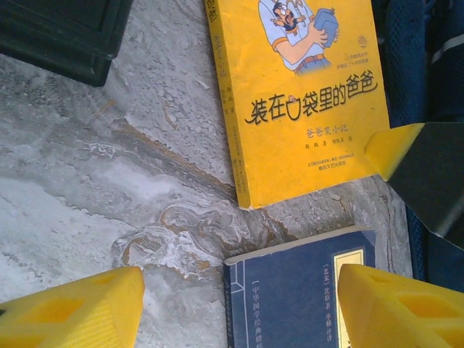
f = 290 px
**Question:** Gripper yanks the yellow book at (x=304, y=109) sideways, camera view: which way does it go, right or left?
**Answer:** left

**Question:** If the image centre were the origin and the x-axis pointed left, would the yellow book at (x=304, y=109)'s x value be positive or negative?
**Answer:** negative

